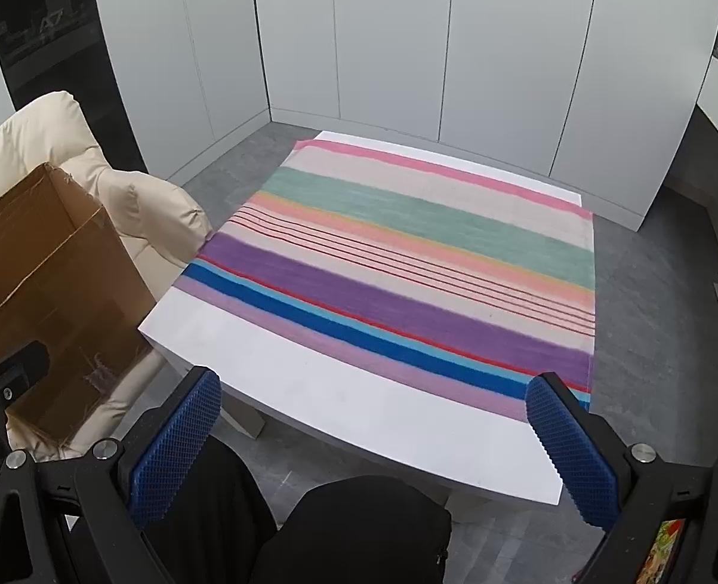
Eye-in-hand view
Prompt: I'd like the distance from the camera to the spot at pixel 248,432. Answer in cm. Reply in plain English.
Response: The distance from the camera to the spot at pixel 248,432 is 74.3 centimeters.

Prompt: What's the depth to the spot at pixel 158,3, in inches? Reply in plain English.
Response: The z-distance from the camera to the spot at pixel 158,3 is 33.9 inches.

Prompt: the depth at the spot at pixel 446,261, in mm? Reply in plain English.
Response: The spot at pixel 446,261 appears at a camera distance of 494 millimeters.

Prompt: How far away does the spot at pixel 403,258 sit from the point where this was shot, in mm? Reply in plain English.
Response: Measured from the camera, the spot at pixel 403,258 is 500 millimeters away.

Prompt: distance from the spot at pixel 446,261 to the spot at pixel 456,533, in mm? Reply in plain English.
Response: A straight line from the spot at pixel 446,261 to the spot at pixel 456,533 would be 605 millimeters long.

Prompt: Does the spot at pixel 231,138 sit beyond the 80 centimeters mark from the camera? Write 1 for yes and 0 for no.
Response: 1

